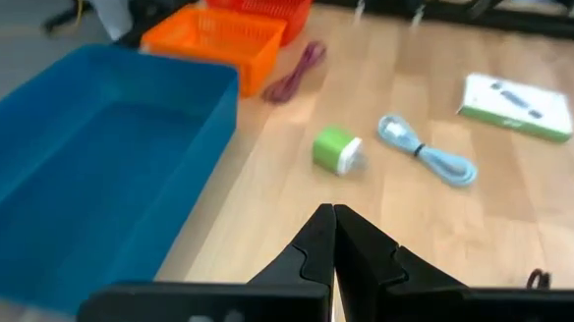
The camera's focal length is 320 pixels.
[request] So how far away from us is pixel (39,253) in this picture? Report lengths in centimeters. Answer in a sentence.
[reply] By my estimate, pixel (39,253) is 25.3 centimeters from the camera.
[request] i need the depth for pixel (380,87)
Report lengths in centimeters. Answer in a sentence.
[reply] Along the camera's viewing axis, pixel (380,87) is 43.0 centimeters out.
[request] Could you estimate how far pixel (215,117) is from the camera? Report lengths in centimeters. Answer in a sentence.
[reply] The camera is separated from pixel (215,117) by 28.2 centimeters.
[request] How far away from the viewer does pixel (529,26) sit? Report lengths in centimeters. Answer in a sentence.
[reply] Pixel (529,26) lies at roughly 55.6 centimeters from the camera.
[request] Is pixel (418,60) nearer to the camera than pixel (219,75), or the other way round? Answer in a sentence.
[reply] In this photo, of pixel (219,75) and pixel (418,60), the one closer to the camera is pixel (219,75).
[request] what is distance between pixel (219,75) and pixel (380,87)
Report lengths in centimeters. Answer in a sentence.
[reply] The distance from pixel (219,75) to pixel (380,87) is 21.9 centimeters.
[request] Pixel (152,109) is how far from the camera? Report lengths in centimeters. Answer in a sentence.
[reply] The camera depth at pixel (152,109) is 38.3 centimeters.
